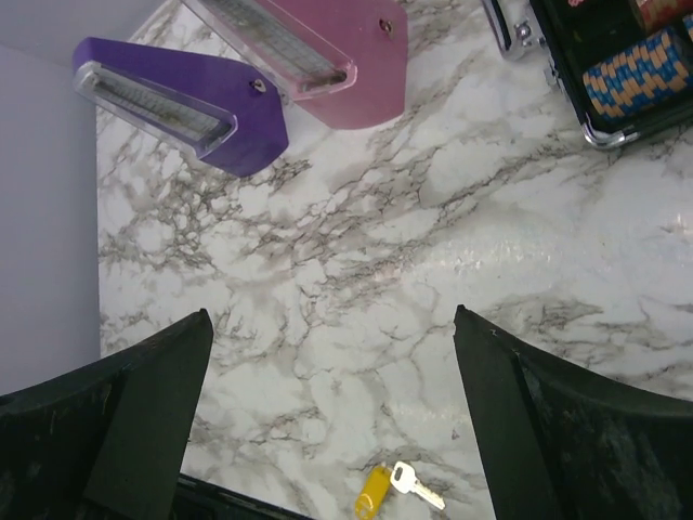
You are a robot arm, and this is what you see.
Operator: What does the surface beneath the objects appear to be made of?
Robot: It appears to be made of marble or a marble-patterned material.
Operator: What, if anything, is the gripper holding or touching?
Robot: Nothing visible.
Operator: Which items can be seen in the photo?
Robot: Purple and pink containers, poker chips in a case, a key, a yellow tag, gripper fingers.
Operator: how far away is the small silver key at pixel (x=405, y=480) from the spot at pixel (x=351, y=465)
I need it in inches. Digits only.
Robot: 2.5
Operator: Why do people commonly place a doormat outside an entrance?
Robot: A doormat allows people to wipe dirt and moisture from their shoes before entering.
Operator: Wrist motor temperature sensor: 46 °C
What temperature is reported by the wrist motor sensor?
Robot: The wrist motor sensor reports a temperature of 46 °C.
